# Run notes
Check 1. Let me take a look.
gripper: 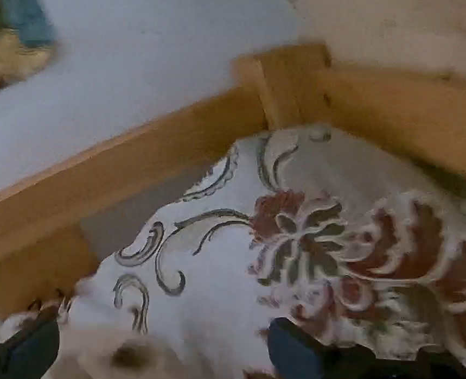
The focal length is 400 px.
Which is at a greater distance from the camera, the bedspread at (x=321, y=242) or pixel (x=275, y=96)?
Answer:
Pixel (x=275, y=96).
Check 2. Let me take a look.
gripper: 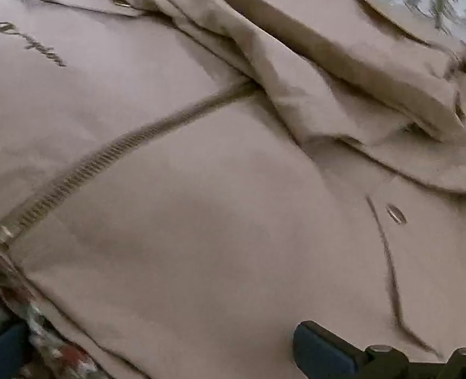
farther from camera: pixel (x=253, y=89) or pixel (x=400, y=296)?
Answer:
Pixel (x=253, y=89).
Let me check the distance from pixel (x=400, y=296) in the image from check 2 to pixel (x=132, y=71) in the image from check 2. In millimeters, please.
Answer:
Approx. 190mm.
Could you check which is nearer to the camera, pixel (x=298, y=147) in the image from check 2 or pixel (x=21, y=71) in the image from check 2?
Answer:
Pixel (x=21, y=71) in the image from check 2.
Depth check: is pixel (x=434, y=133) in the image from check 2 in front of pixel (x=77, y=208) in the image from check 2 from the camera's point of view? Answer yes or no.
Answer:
No.
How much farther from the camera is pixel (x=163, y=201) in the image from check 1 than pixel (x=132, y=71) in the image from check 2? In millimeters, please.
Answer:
138mm.
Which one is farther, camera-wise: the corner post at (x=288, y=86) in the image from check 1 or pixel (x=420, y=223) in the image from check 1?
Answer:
The corner post at (x=288, y=86) in the image from check 1.
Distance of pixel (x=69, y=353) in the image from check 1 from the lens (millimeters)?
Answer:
Approx. 200mm.
